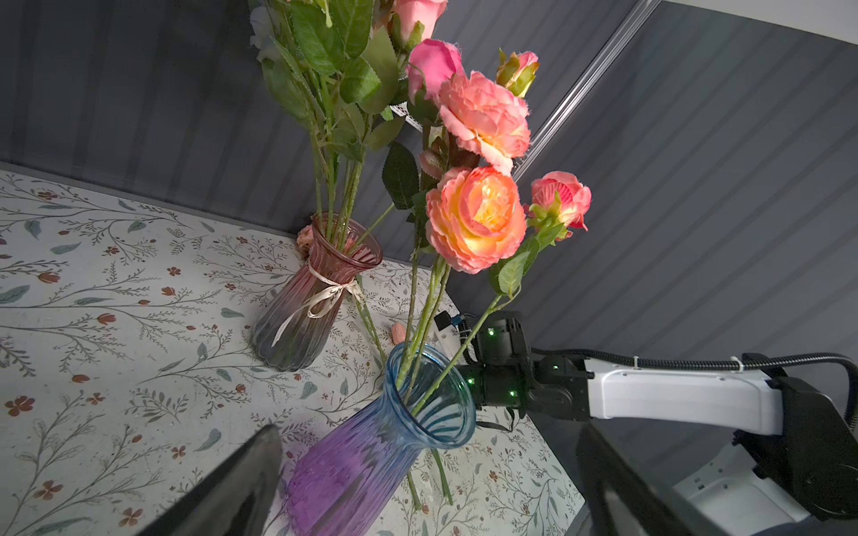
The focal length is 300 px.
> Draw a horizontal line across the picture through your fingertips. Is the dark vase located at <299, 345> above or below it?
above
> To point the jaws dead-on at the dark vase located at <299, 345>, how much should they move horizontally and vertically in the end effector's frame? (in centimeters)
left by 17.7 cm; down by 18.9 cm
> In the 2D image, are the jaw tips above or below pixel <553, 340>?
below
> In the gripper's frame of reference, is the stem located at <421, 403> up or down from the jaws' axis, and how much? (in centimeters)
down by 15.6 cm
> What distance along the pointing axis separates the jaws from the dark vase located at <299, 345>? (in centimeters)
approx. 27.0 cm
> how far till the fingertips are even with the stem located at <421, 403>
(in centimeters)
approx. 14.8 cm
